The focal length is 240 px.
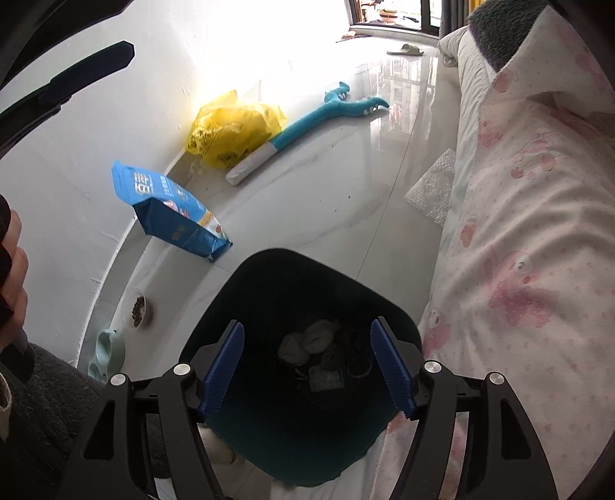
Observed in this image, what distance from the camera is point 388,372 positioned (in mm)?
88

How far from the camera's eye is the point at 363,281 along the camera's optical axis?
1.678ft

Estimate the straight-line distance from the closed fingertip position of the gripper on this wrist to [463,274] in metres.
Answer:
0.134

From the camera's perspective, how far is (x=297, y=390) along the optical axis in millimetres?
427

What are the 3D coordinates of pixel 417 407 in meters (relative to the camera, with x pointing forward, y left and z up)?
(0.059, -0.036, -0.048)

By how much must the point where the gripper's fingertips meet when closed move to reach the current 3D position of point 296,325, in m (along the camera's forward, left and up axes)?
(0.344, 0.021, -0.100)

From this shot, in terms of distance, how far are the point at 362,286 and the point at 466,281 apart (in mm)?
99

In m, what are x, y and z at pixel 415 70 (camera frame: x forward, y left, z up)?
(0.838, -0.566, 0.981)

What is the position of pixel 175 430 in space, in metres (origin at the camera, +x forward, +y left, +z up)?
(0.046, 0.037, -0.048)

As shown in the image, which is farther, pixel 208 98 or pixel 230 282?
pixel 208 98

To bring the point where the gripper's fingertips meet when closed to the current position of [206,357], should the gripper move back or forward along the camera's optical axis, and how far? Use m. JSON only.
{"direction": "back", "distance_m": 0.044}

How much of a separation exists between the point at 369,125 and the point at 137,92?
0.785 metres

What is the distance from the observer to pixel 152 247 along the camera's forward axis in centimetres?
70.4

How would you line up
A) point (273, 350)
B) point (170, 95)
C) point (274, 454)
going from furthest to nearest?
point (170, 95), point (273, 350), point (274, 454)

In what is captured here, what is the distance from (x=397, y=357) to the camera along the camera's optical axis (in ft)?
0.276

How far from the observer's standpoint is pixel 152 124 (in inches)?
21.84

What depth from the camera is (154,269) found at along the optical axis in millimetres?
664

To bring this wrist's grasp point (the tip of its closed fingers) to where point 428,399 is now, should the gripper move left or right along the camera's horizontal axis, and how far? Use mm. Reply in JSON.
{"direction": "right", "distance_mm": 39}

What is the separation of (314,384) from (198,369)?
0.411 meters

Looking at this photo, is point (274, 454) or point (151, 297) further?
point (151, 297)

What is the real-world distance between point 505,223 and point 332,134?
714 millimetres

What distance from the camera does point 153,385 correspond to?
0.066 m

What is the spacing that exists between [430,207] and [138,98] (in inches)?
36.24

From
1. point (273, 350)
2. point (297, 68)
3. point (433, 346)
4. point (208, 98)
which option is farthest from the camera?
point (297, 68)

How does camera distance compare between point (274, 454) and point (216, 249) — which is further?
point (216, 249)

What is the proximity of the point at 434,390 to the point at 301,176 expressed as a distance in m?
0.673

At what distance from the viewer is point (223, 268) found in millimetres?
606
